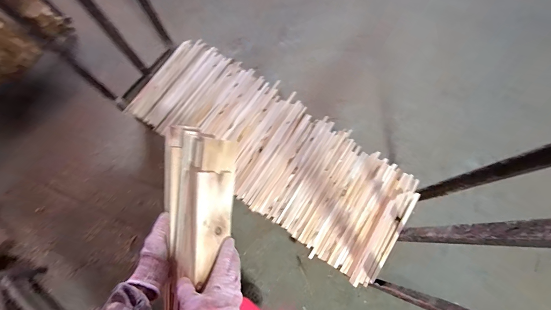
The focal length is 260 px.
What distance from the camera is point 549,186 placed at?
1.32 metres

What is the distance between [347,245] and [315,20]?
1.30 metres

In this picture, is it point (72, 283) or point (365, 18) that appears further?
point (365, 18)

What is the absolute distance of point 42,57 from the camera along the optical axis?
1.51 m

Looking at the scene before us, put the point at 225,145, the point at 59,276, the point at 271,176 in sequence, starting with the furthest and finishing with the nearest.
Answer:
the point at 59,276 → the point at 271,176 → the point at 225,145

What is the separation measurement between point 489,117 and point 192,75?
150.9cm

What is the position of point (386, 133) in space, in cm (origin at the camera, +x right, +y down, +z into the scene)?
(63.3, -12.4, 147.7)

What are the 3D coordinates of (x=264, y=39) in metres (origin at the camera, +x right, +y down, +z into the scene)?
(-0.066, -0.696, 1.566)

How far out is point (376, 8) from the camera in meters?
1.54

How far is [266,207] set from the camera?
109.3 cm

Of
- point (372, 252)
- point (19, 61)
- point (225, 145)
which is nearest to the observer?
point (225, 145)

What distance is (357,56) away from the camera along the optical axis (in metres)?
1.58

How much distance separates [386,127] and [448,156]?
339 mm

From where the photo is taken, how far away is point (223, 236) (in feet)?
1.59

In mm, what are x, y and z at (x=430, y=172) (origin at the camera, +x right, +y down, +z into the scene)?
(789, 92, 1324)

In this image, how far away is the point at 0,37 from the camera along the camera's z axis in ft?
4.40

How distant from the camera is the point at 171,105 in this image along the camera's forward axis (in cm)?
125.1

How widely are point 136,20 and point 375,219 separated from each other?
1548mm

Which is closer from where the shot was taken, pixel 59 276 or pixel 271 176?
pixel 271 176

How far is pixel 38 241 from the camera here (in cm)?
131.7

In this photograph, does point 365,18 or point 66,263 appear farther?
point 365,18

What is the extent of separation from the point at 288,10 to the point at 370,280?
1.48 m

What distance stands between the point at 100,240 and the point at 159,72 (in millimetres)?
909
